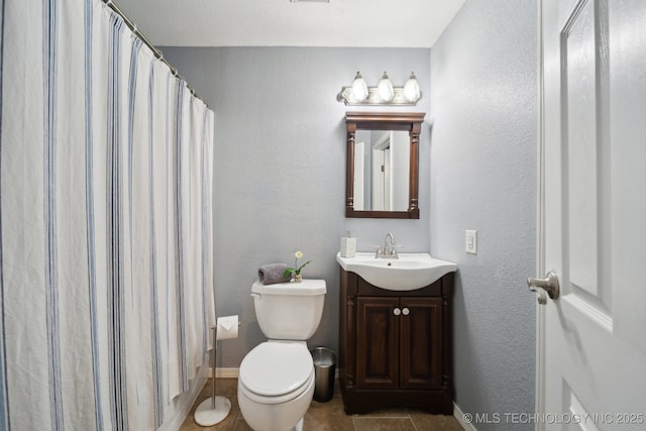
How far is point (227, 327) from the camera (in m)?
1.673
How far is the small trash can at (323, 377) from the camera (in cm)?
178.6
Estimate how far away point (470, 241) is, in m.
1.496
